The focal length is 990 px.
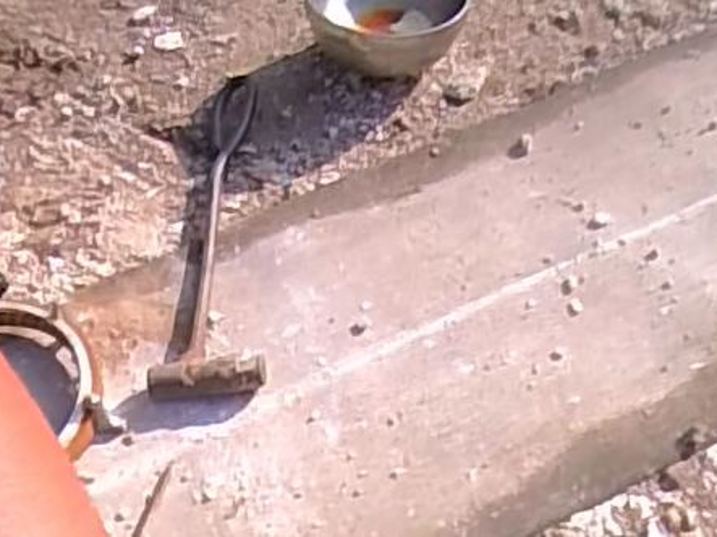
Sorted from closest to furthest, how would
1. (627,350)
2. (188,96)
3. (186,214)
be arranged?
1. (627,350)
2. (186,214)
3. (188,96)

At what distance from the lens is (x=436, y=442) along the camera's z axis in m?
0.602

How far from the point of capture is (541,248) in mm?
673

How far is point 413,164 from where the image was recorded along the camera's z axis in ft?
2.406

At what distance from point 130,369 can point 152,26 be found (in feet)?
1.185

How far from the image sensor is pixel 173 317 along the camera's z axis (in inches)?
26.67

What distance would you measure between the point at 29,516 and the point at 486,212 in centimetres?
54.0

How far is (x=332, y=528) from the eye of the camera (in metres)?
0.574

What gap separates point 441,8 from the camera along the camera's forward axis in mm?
760

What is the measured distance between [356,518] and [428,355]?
118mm

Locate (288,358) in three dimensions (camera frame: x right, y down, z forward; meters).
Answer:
(-0.046, 0.059, 0.649)

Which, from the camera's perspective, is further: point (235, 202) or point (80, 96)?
point (80, 96)

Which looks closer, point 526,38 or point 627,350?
point 627,350

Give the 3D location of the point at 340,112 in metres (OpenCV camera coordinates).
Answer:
(-0.014, -0.123, 0.781)

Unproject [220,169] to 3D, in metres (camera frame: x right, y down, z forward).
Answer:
(-0.106, -0.077, 0.761)

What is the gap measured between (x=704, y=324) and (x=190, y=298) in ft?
1.111

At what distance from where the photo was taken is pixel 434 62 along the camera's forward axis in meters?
0.773

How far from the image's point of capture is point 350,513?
22.79 inches

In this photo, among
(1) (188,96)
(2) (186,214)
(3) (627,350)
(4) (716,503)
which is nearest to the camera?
(4) (716,503)

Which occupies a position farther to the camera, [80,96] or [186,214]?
[80,96]

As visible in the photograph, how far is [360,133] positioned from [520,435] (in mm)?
281

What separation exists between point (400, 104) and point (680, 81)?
208 mm

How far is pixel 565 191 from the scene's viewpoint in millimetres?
700
